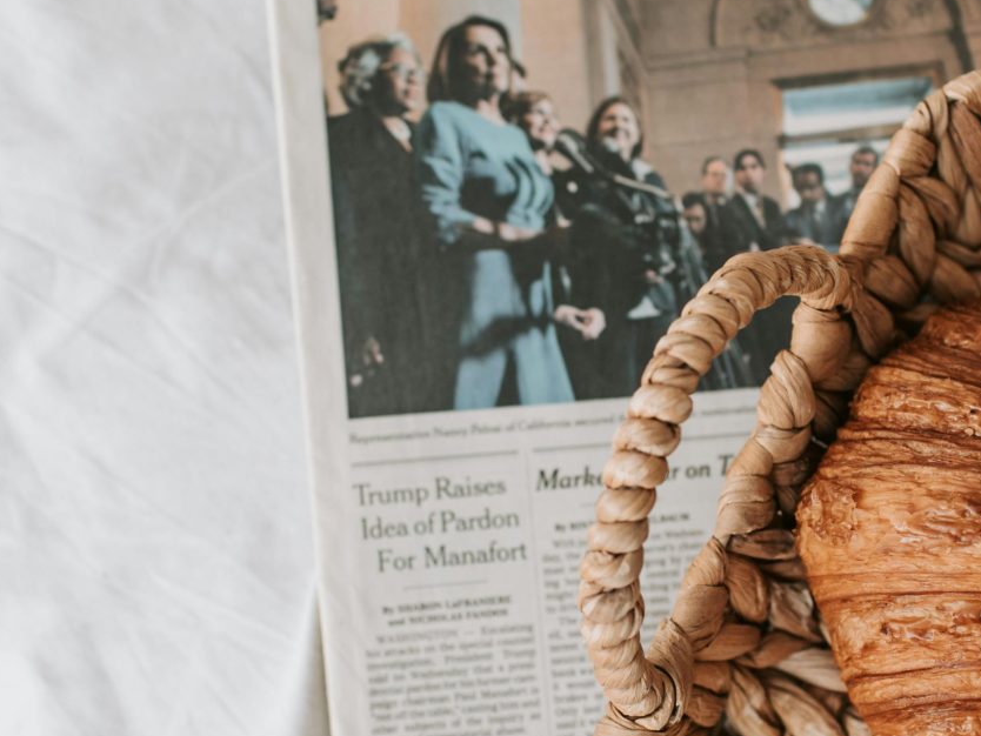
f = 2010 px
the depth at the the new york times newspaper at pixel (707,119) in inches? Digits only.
24.0
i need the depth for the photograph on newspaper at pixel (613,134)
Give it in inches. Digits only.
23.9
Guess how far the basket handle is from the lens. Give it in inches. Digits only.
17.9
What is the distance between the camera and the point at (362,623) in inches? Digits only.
23.3
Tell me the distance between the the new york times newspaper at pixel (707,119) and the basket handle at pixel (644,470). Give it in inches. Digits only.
7.4
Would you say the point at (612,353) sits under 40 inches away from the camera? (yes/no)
yes
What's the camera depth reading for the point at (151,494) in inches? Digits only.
23.8
